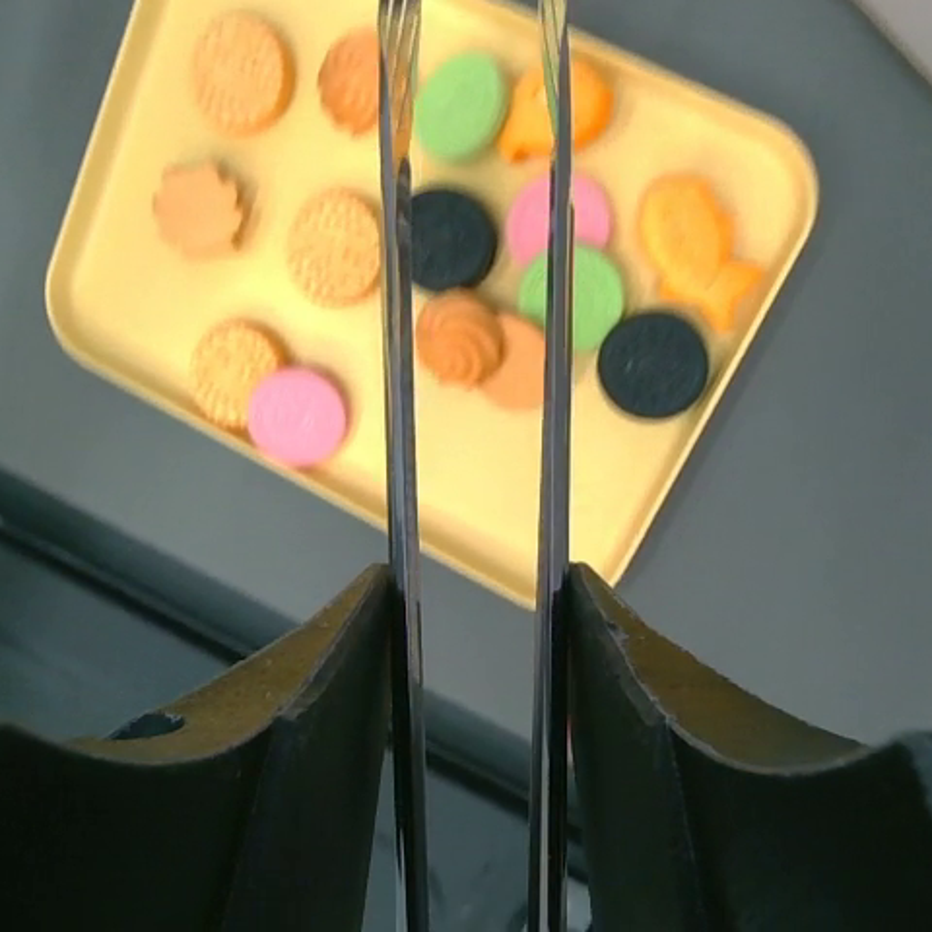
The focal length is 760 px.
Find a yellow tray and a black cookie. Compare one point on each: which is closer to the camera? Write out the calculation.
Yellow tray: at (133, 309), depth ≈ 36.8 cm
Black cookie: at (655, 358), depth ≈ 31.0 cm
Comparison: 31.0 < 36.8
Closer: black cookie
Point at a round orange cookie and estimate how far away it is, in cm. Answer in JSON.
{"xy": [239, 63], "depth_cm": 33.0}
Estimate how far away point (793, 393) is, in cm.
31.6
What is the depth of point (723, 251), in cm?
29.9
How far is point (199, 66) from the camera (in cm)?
33.4
